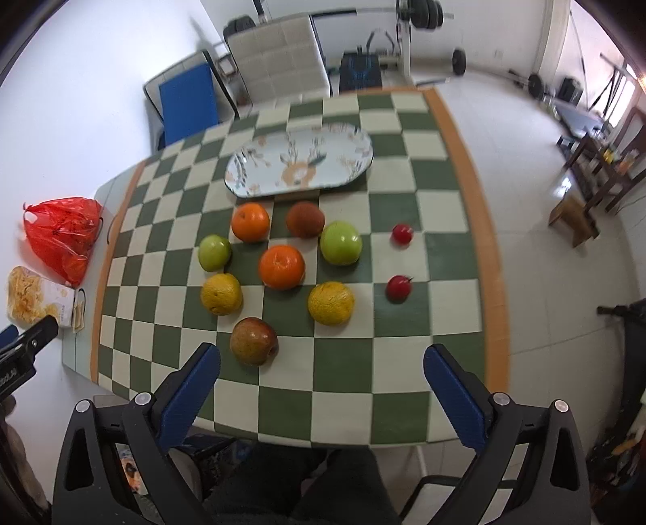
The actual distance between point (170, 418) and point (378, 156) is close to 18.0 inches.
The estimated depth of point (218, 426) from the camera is 12.6 inches.
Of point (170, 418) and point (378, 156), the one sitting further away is point (378, 156).
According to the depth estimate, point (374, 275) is 13.6 inches from the camera.
